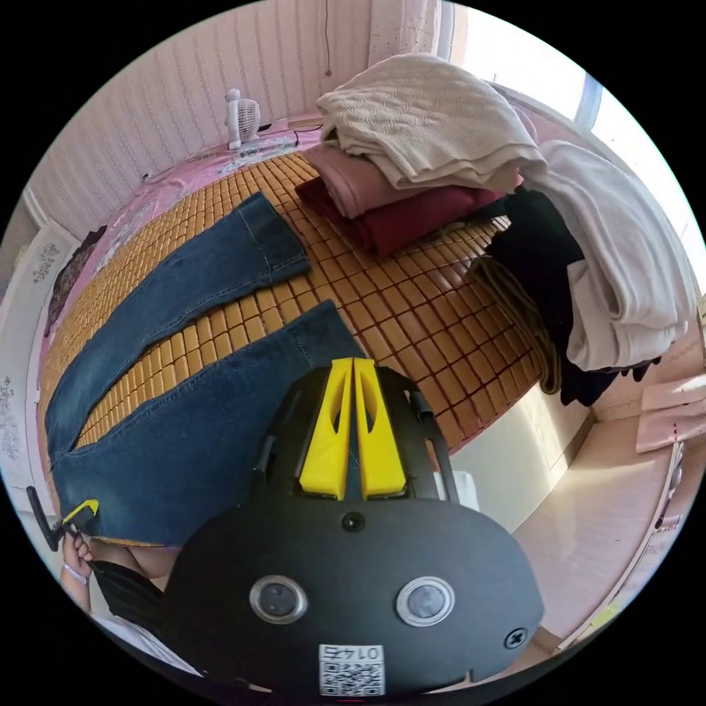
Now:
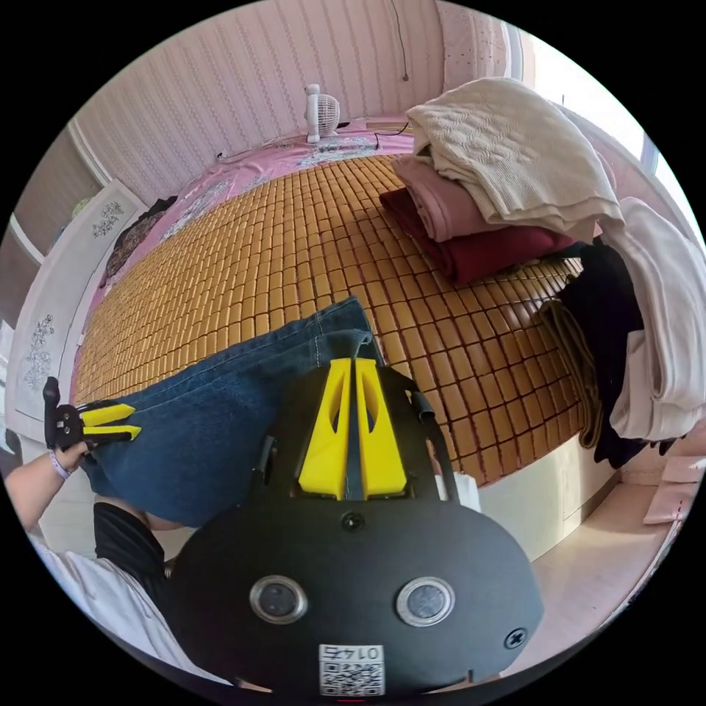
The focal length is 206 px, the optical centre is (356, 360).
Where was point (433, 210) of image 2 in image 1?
[340, 188]
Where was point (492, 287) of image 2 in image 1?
[416, 256]
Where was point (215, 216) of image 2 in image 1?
[141, 239]
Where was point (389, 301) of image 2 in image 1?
[312, 287]
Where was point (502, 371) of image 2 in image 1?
[440, 334]
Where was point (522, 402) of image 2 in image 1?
[468, 361]
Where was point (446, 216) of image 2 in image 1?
[354, 191]
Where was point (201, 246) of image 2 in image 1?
[129, 272]
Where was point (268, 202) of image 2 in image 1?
[190, 214]
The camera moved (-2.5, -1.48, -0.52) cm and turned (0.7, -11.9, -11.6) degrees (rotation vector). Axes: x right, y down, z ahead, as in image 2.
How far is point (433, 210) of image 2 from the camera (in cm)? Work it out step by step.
In image 1: (340, 188)
Lens distortion: too large to triangulate
Depth ≈ 16.5 cm
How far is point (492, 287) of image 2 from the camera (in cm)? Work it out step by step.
In image 1: (416, 256)
Lens distortion: too large to triangulate
Depth ≈ 22.2 cm
